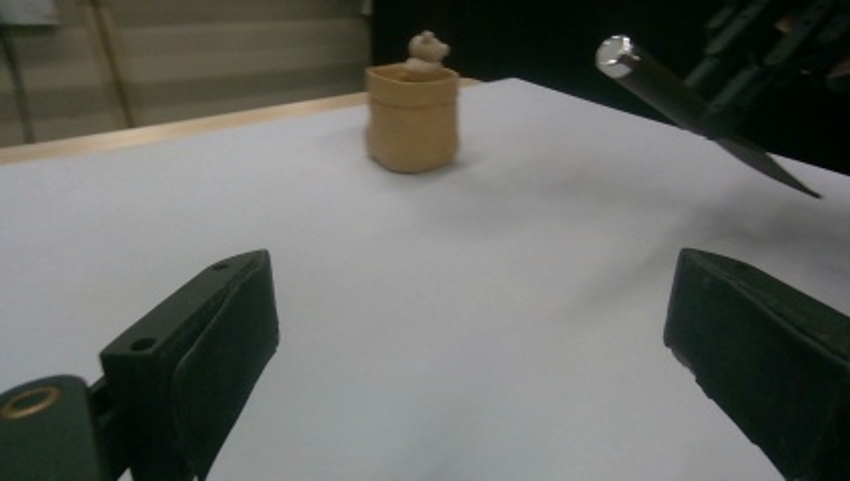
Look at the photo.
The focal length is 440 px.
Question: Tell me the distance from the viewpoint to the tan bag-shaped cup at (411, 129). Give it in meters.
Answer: 0.35 meters from the camera.

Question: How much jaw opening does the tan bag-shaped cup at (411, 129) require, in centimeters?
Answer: My estimate is 7 centimeters.

